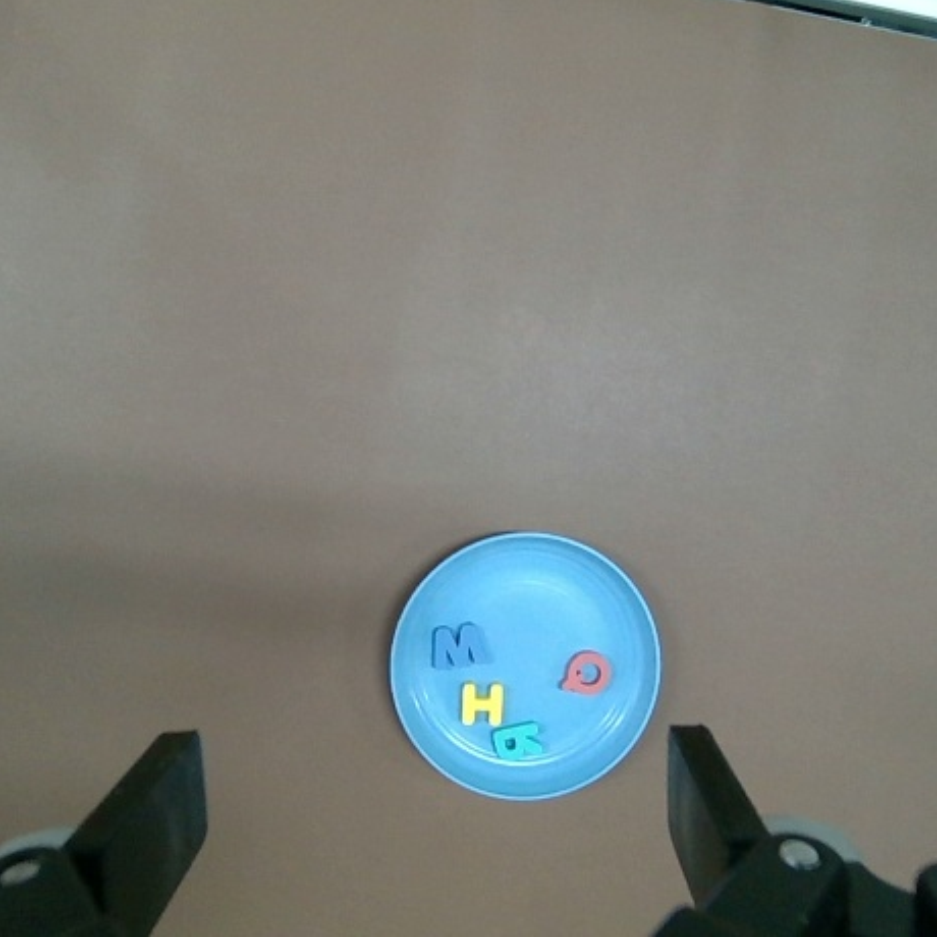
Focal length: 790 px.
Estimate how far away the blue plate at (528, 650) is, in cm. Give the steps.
Actual size ≈ 19.5 cm
Edges: (392, 667), (658, 667)
Apparent size = 658 - 392 = 266 px
Depth = focal length · actual size / apparent size = 790 · 19.5 / 266 = 57.9 cm
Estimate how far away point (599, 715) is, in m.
0.592
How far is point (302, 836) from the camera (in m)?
0.589
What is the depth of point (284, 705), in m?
0.585
